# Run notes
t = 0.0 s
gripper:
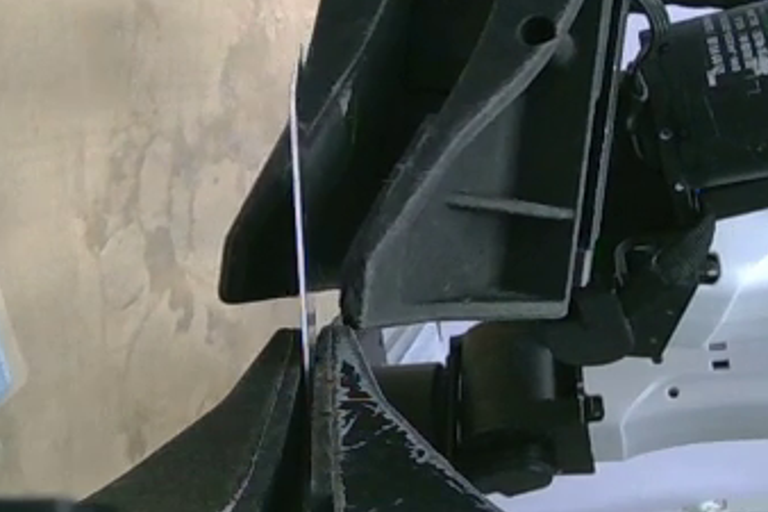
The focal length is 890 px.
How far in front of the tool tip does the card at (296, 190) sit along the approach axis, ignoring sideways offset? To be level with the card at (296, 190), the gripper must still advance 3 cm.
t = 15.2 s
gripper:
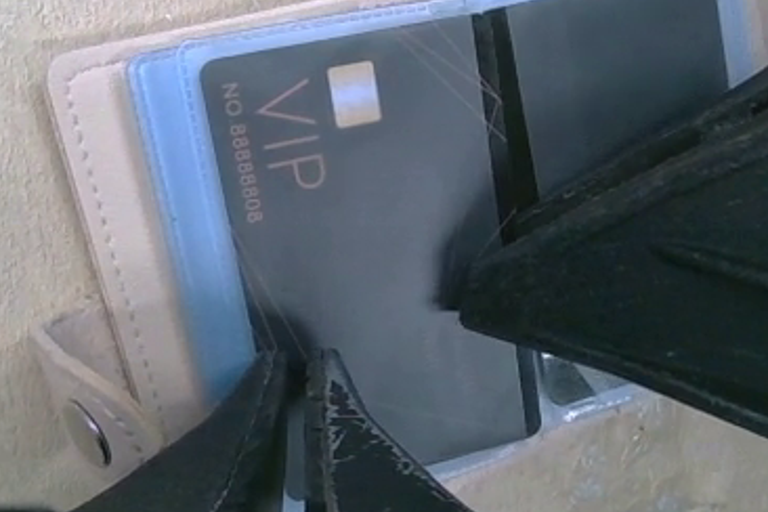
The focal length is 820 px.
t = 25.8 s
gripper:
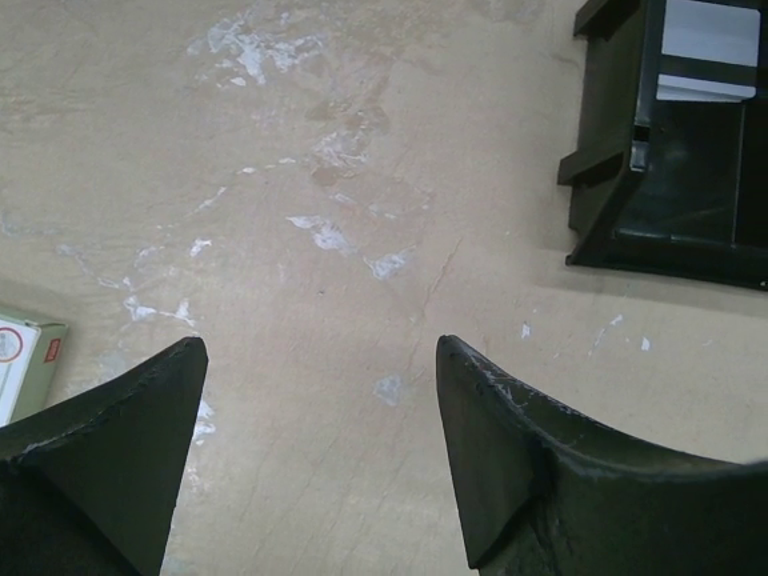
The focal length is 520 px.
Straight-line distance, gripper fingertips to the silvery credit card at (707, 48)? The distance separating the silvery credit card at (707, 48) from the fingertips is 30 cm.
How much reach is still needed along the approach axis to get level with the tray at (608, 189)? Along the tool axis, the tray at (608, 189) sits beyond the tool tip by 11 cm.
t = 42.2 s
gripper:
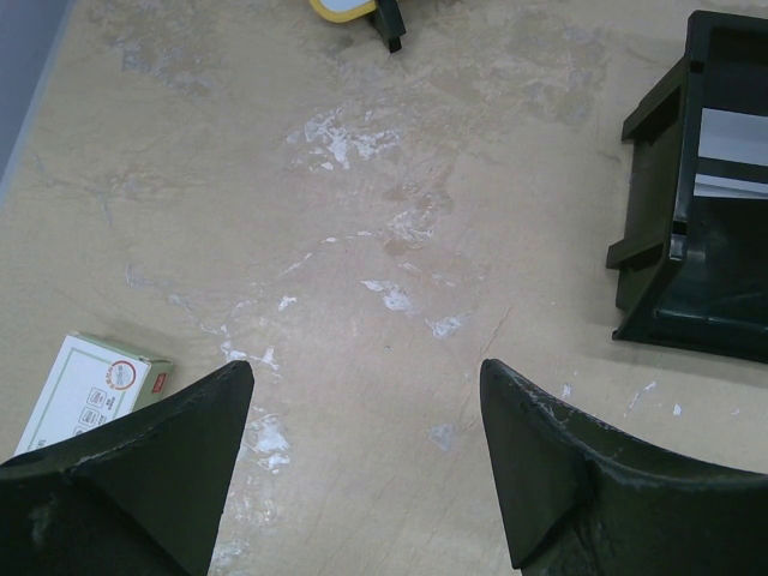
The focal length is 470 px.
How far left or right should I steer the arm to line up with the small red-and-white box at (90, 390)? Relative to the jaws, the side-to-side position of the small red-and-white box at (90, 390) is 17 cm to the left.
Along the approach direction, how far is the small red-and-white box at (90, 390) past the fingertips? The axial distance from the jaws to the small red-and-white box at (90, 390) is 6 cm.
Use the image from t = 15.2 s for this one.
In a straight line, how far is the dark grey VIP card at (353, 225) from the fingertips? The dark grey VIP card at (353, 225) sits 3 cm from the gripper's fingertips.
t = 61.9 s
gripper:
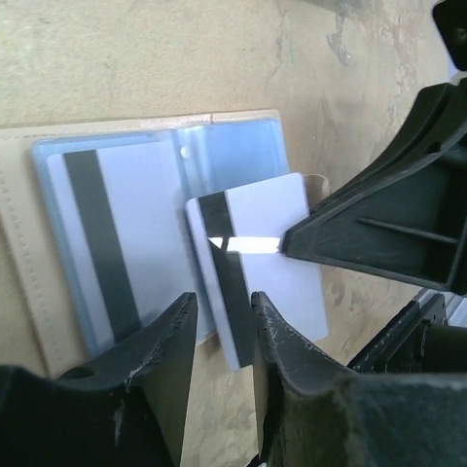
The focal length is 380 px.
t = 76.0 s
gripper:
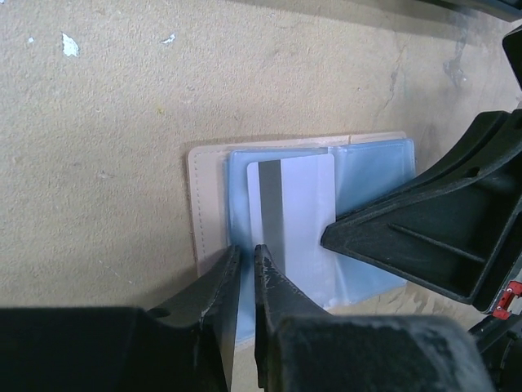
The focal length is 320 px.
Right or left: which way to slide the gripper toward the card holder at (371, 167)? The lateral correction needed for the card holder at (371, 167) is to the right.
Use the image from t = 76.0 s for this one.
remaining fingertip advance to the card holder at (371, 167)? Only counting the approach direction, the card holder at (371, 167) is forward of the fingertip plane by 6 cm.
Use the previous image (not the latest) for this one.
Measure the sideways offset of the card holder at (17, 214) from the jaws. Relative to the jaws, the side-to-side position of the card holder at (17, 214) is 7 cm to the left.
